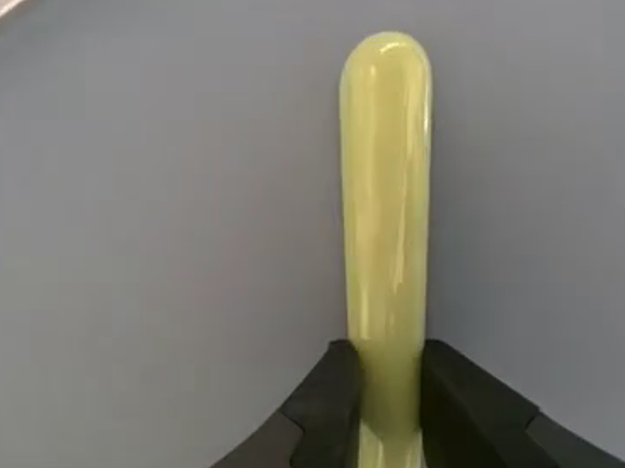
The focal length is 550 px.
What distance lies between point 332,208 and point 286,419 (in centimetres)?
4.7

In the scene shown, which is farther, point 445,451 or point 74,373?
point 74,373

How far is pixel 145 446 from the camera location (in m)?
0.113

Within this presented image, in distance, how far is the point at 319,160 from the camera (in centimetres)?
10.7

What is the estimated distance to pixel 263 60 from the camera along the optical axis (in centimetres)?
10.8

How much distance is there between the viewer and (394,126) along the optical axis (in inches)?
3.70

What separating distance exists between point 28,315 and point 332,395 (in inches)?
2.89

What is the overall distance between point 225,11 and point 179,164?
0.031 metres

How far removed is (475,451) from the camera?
6.9 centimetres

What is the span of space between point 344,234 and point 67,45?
0.222 feet

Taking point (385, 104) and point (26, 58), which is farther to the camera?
point (26, 58)

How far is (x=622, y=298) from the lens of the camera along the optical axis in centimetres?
9.9

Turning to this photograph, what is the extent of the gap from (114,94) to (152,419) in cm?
6.6

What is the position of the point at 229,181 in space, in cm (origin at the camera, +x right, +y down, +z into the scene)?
(-1.6, -1.0, 11.0)

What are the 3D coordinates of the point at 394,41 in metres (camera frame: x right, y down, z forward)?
(0.014, -0.033, 0.096)

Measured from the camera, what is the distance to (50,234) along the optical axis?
115 mm

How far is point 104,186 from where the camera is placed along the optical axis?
0.113 m

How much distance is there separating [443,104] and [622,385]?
0.063m

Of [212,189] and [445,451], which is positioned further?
[212,189]

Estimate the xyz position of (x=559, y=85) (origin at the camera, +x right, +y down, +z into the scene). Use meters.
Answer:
(0.045, -0.027, 0.101)

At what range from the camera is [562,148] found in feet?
0.330
